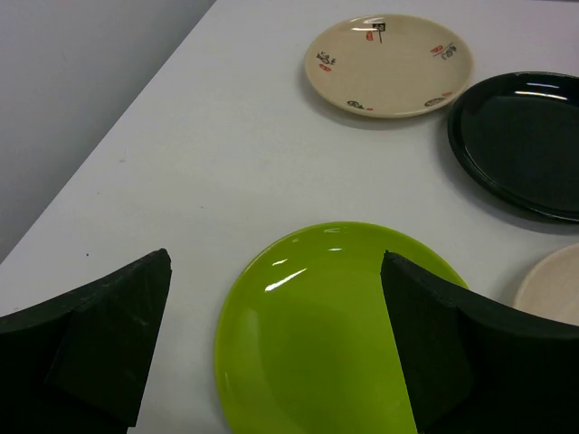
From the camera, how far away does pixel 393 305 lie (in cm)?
13.3

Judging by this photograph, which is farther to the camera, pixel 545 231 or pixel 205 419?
pixel 545 231

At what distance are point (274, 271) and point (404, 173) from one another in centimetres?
12.7

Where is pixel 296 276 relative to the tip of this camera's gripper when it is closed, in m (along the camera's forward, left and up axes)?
(0.079, -0.009, -0.019)

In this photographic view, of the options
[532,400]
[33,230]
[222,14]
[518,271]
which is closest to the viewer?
[532,400]

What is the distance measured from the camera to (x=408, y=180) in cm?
26.7

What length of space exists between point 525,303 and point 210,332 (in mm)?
187

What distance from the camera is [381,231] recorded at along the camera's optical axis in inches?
9.06

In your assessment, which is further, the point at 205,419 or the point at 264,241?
the point at 264,241

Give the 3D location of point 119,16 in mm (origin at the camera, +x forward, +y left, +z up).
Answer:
(418, 206, 239)

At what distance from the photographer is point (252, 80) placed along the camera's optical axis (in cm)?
35.3

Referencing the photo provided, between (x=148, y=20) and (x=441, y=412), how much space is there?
0.53 m

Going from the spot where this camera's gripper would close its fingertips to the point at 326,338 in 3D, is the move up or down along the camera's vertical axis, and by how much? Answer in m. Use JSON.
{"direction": "down", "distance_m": 0.052}

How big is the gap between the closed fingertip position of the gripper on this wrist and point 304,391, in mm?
87

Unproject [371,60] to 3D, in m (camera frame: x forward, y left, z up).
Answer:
(0.351, -0.078, 0.156)

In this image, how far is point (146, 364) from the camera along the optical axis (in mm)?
123

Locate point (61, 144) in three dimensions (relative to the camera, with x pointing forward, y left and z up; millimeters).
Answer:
(384, 253, 80)

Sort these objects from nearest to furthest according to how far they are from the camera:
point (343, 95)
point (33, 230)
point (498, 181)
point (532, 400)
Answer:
point (532, 400)
point (498, 181)
point (33, 230)
point (343, 95)

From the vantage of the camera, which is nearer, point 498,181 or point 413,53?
point 498,181

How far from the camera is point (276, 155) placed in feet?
0.96

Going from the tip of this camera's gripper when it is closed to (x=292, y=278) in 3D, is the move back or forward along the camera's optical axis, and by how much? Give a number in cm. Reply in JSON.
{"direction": "forward", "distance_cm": 7.8}

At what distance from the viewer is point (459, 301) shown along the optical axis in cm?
9.1

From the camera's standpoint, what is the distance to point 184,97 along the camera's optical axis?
349 mm

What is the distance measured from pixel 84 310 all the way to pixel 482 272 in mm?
219

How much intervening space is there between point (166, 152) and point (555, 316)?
0.994 ft

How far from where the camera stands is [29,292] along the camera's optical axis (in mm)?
245

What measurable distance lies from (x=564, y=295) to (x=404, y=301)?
150 millimetres
